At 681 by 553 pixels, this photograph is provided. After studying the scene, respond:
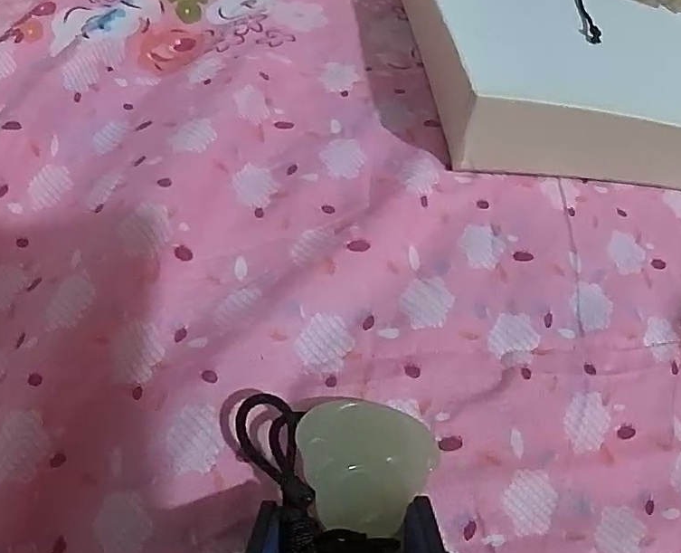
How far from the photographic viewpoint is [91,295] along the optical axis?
14.1 cm

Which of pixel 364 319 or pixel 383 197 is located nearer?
pixel 364 319

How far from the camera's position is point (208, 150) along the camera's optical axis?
0.569 feet

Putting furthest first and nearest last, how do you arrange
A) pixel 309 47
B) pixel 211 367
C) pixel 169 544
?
pixel 309 47 > pixel 211 367 > pixel 169 544

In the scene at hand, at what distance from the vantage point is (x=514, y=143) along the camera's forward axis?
0.168 meters

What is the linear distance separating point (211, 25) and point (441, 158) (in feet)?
0.383

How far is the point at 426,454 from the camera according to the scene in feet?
0.410

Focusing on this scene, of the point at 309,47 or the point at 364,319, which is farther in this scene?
the point at 309,47

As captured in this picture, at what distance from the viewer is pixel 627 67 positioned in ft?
0.742

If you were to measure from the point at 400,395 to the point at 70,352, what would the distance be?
0.280ft

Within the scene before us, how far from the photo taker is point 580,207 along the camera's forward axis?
6.91 inches

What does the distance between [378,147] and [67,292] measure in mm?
106

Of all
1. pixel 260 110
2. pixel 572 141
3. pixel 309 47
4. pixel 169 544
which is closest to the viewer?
pixel 169 544

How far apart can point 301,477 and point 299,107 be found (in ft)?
0.416

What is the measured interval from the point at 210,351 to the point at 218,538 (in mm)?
47

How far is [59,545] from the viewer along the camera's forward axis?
0.108 meters

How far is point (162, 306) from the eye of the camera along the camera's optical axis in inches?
5.62

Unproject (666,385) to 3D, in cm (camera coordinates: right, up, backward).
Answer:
(9.5, -2.8, -14.2)

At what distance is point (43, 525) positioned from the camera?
0.358ft

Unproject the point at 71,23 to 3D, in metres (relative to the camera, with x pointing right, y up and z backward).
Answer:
(-0.117, 0.119, -0.213)

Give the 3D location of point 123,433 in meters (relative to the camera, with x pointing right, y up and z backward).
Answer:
(-0.053, -0.036, -0.124)

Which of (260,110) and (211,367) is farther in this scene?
(260,110)

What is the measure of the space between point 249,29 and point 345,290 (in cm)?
13.1
